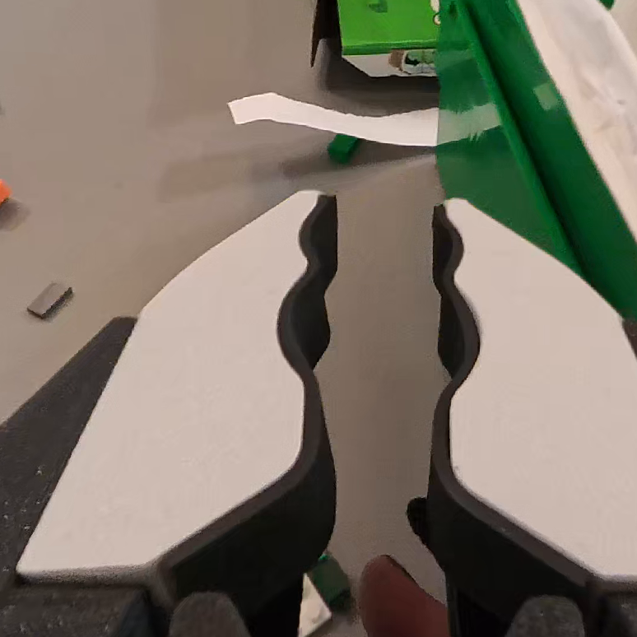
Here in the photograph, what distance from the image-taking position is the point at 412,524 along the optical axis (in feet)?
0.731

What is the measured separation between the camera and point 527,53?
0.170 metres

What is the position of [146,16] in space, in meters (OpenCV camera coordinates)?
(-0.103, -0.191, 0.405)

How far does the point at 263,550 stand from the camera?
72mm

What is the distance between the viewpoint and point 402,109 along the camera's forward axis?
14.00 inches

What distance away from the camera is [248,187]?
318 millimetres

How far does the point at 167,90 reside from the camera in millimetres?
361

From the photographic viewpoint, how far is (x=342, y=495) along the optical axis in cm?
23.1

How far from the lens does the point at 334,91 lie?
363mm

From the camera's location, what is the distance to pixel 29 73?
1.210 feet
